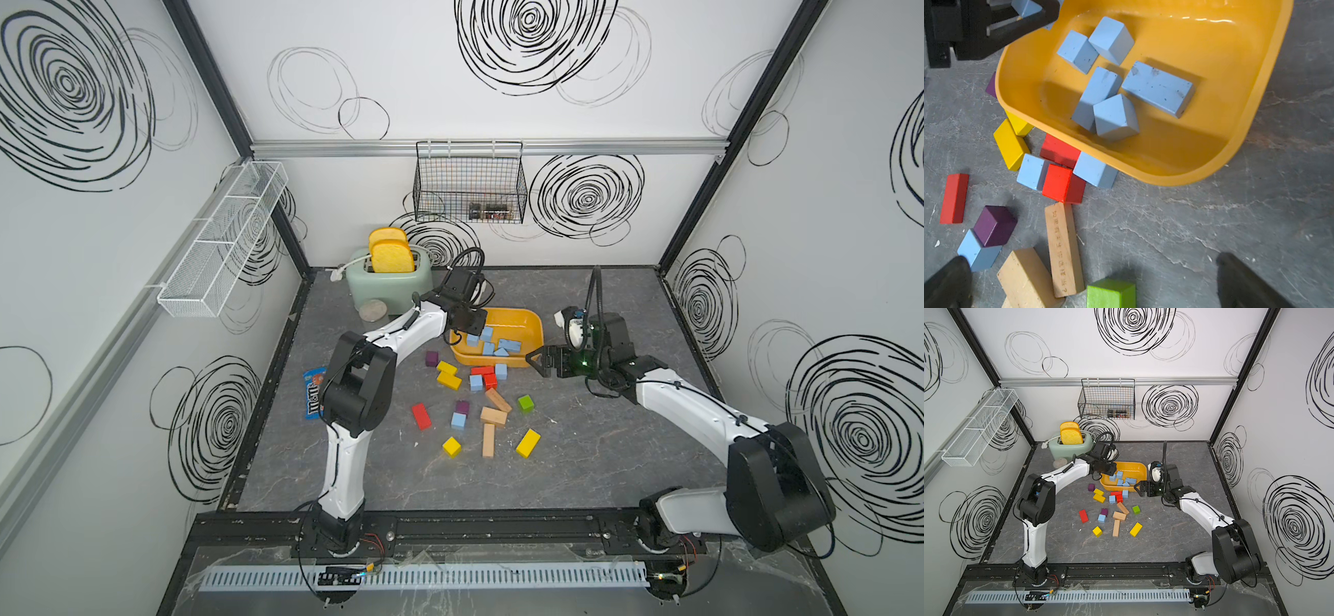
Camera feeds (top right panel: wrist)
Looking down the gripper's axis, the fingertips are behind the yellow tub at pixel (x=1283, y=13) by 10 cm.
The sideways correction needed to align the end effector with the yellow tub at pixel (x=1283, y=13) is 11 cm to the right.
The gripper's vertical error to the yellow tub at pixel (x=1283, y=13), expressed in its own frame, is 7 cm up.
